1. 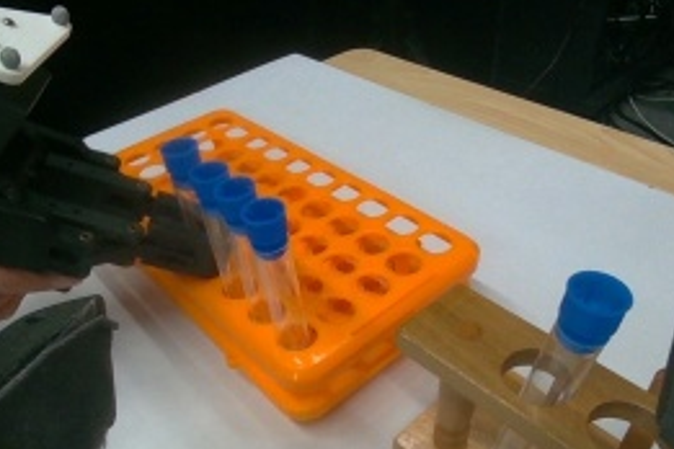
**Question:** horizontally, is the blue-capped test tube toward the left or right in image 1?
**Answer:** left

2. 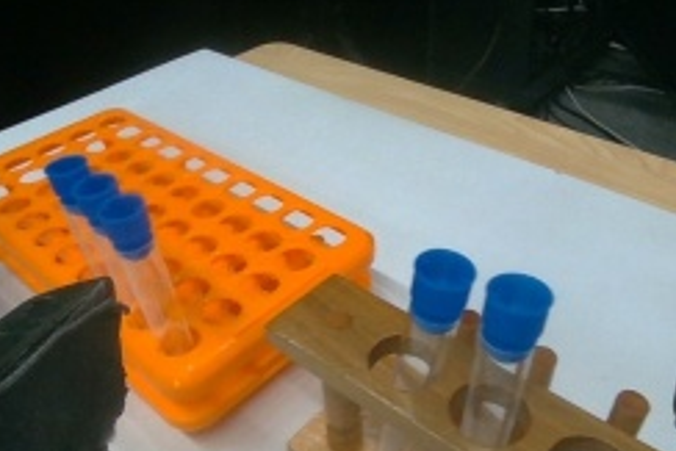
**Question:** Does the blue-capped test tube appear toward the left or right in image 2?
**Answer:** right

